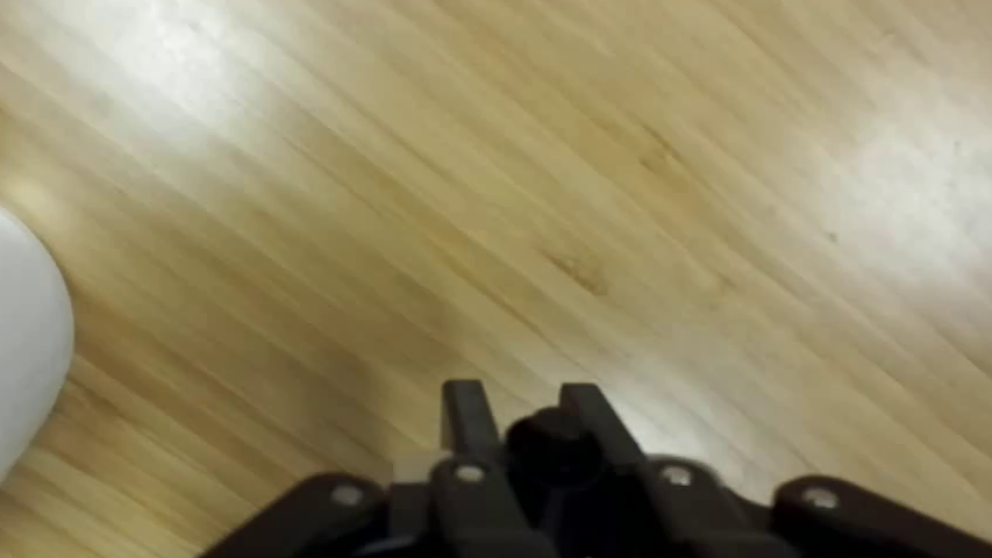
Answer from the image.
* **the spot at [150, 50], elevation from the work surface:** 0 cm
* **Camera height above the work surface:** 20 cm
